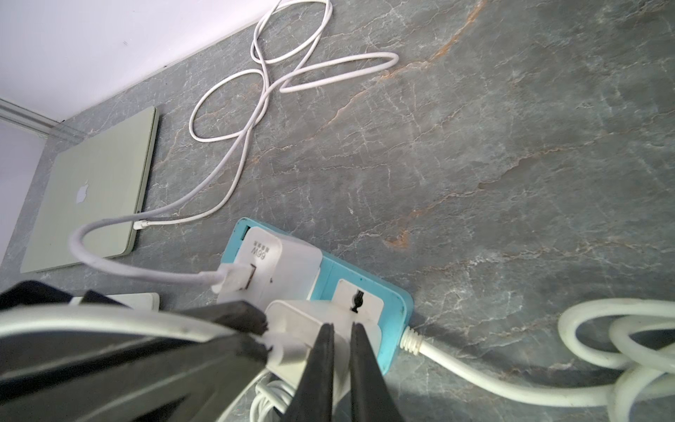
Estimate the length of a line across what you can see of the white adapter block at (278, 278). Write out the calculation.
Physical span ≈ 5.1 cm
Edges: (234, 261), (311, 291)
Apparent span = √((311 − 234)² + (291 − 261)²) = 83 px
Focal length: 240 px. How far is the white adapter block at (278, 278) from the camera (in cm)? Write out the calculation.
Distance = focal length × physical span ÷ apparent span = 240 × 5.1 ÷ 83 = 14.7 cm
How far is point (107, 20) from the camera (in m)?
0.370
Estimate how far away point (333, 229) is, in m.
0.206
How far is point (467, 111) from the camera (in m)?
0.185
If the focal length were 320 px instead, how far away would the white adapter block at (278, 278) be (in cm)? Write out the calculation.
Distance = focal length × physical span ÷ apparent span = 320 × 5.1 ÷ 83 = 19.7 cm
